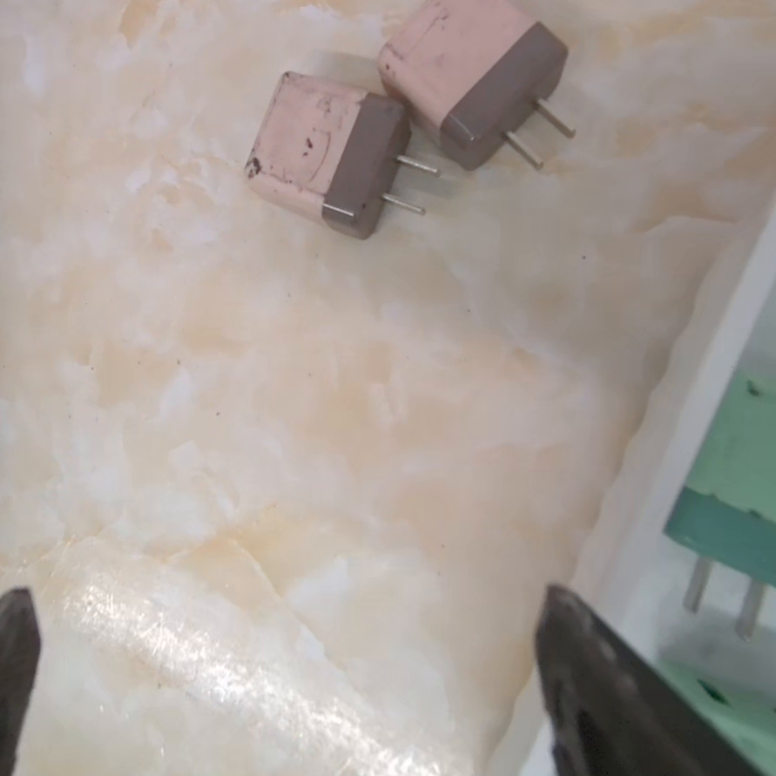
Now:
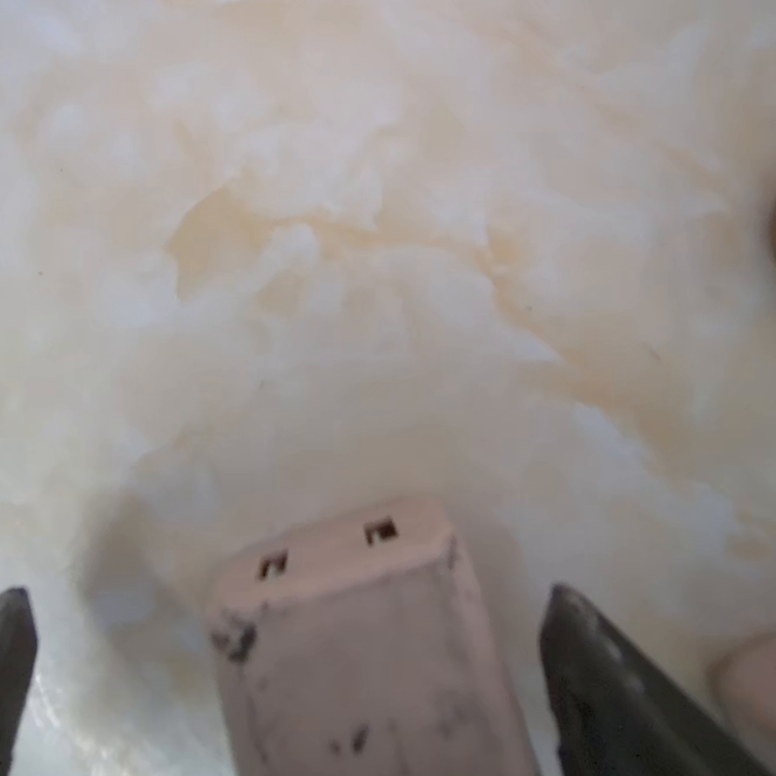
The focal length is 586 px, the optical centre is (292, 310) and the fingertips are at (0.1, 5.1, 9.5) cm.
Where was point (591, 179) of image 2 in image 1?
out of view
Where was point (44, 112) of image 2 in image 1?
[60, 3]
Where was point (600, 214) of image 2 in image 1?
out of view
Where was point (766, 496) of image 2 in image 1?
[394, 6]
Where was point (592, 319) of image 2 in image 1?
out of view
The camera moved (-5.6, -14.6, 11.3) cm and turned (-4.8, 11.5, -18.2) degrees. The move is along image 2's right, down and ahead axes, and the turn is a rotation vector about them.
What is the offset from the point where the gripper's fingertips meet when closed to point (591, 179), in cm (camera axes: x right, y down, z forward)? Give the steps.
Same point in image 1: out of view, so can't triangulate
Depth by eye ≈ 11.0 cm
Right of the camera ≈ 5.6 cm
Down from the camera ≈ -2.3 cm
Offset = (right, down, depth) - fingertips = (5.6, -2.3, 11.0) - (0.1, 5.1, 9.5) = (5.5, -7.4, 1.5) cm
If I closed now, would that point be between the fingertips? no
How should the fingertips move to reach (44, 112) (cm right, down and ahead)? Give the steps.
Same point in image 1: (60, 3)
Lens distortion: small, but non-square pixels can throw off triangulation
Depth by eye ≈ 11.4 cm
Right of the camera ≈ -4.8 cm
Down from the camera ≈ -3.6 cm
Offset = (right, down, depth) - fingertips = (-4.8, -3.6, 11.4) - (0.1, 5.1, 9.5) = (-4.9, -8.7, 1.9) cm
If I closed now, would that point be between the fingertips? no
